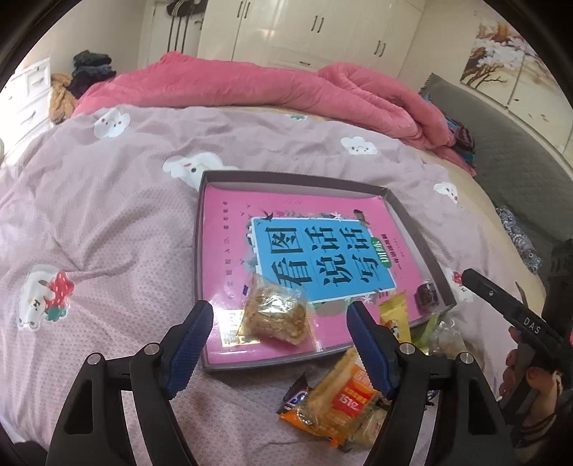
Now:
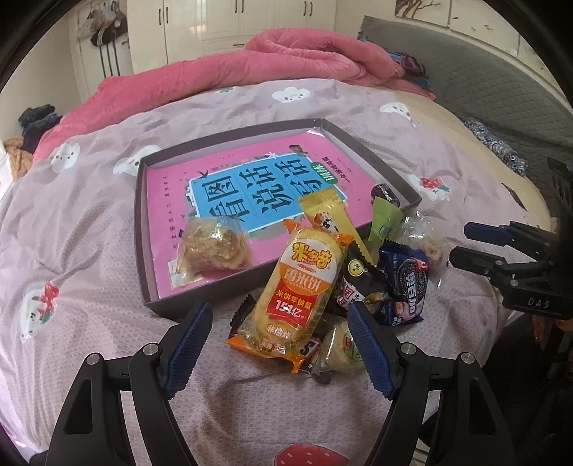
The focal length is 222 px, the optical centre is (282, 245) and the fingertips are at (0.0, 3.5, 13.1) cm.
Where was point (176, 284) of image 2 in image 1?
[228, 341]
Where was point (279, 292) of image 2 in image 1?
[346, 388]
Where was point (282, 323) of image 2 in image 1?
[340, 413]
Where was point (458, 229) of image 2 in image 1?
[473, 333]
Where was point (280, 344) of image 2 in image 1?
[334, 429]
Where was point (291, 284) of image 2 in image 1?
[357, 383]
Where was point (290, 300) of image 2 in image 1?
[352, 395]
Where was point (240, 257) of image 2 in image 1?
[304, 335]
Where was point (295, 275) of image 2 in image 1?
[362, 375]
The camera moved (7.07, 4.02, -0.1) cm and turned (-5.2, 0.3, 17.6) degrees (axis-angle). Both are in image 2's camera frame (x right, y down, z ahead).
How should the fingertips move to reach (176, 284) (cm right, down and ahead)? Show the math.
Same point in image 1: (228, 341)
Lens distortion: too large to triangulate
Estimated depth ≈ 17.7 cm
Right of the camera ≈ -9.3 cm
Down from the camera ≈ 3.4 cm
Offset = (right, down, depth) - fingertips = (-9.3, 3.4, 17.7) - (0.0, 3.5, 13.1) = (-9.3, -0.1, 4.6) cm
Would closing now pinch that exact spot? no
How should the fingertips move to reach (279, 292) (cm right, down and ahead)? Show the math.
Same point in image 1: (346, 388)
Lens distortion: too large to triangulate
Estimated depth ≈ 13.4 cm
Right of the camera = (x - centre x) × depth / focal length = (279 - 282) × 13.4 / 222 = -0.2 cm
Down from the camera = (y - centre y) × depth / focal length = (292 - 245) × 13.4 / 222 = 2.8 cm
Offset = (right, down, depth) - fingertips = (-0.2, 2.8, 13.4) - (0.0, 3.5, 13.1) = (-0.2, -0.7, 0.3) cm
Would closing now pinch that exact spot? maybe
